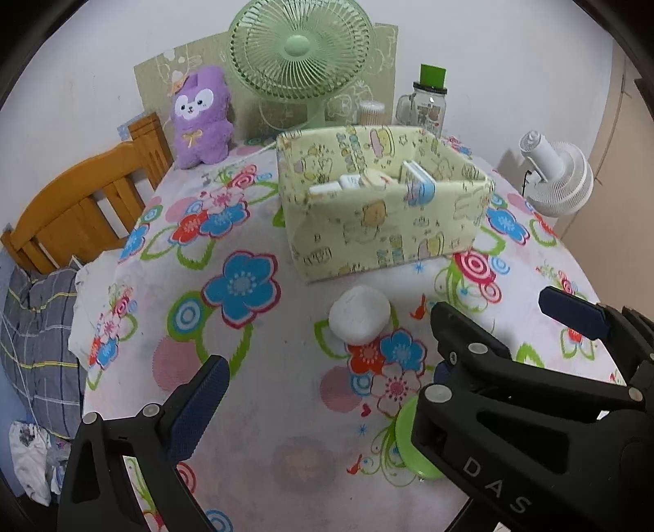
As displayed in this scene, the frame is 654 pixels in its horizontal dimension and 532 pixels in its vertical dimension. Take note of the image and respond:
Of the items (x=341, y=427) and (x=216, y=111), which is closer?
(x=341, y=427)

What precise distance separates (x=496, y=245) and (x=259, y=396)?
31.9cm

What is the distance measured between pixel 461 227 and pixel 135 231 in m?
0.46

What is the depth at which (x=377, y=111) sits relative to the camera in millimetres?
430

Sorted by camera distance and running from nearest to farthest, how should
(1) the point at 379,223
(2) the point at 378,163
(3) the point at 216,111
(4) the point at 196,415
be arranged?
1. (4) the point at 196,415
2. (1) the point at 379,223
3. (2) the point at 378,163
4. (3) the point at 216,111

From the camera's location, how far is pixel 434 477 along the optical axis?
0.13m

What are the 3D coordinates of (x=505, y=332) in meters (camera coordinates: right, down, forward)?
(0.174, 0.046, 0.203)

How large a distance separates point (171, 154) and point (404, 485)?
28.18 inches

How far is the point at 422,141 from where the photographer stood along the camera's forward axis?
0.28 metres

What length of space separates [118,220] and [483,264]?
87.3cm

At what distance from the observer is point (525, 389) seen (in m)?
0.05

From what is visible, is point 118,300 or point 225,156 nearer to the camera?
point 118,300

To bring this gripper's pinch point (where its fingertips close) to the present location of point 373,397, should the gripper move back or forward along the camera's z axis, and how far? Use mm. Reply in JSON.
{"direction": "forward", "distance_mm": 48}

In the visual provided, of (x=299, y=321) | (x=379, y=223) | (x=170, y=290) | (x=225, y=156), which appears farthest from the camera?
(x=225, y=156)

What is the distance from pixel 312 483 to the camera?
14.0 cm

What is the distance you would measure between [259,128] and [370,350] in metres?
0.54

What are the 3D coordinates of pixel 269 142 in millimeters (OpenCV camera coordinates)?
(-130, -310, 468)

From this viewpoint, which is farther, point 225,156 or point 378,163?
point 225,156

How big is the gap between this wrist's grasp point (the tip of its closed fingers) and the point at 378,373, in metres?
0.08

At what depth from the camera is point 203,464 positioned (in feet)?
0.47

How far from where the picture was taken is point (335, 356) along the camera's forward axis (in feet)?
0.66

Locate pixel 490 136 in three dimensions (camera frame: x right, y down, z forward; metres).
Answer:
(0.507, -0.471, 0.568)

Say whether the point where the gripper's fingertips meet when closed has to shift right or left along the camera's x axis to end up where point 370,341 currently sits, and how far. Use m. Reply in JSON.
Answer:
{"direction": "right", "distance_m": 0.033}

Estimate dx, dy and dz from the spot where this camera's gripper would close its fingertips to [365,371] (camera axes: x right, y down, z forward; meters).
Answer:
(0.028, 0.033, 0.061)

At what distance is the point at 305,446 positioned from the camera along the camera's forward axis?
0.16 meters

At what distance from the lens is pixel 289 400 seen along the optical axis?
179mm

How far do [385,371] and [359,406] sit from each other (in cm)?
3.5
